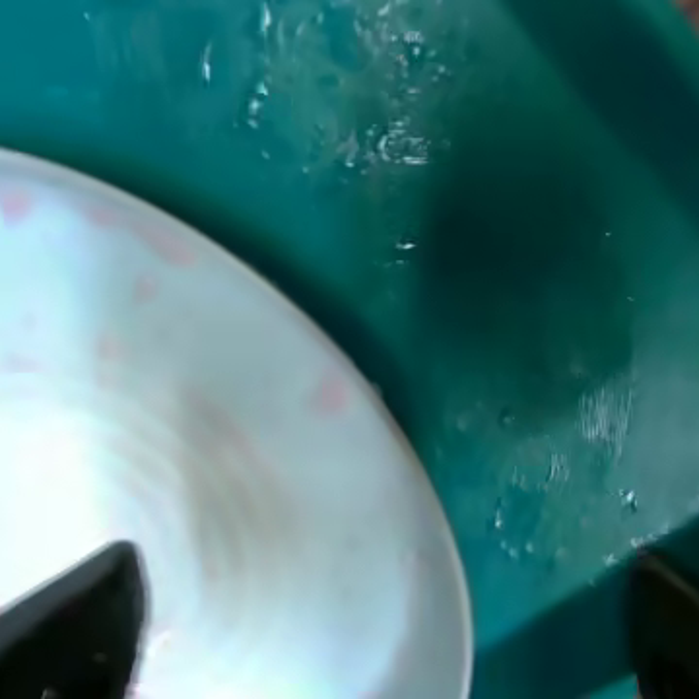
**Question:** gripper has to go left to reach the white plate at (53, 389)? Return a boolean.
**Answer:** True

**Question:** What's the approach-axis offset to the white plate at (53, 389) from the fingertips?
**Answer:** About 42 millimetres

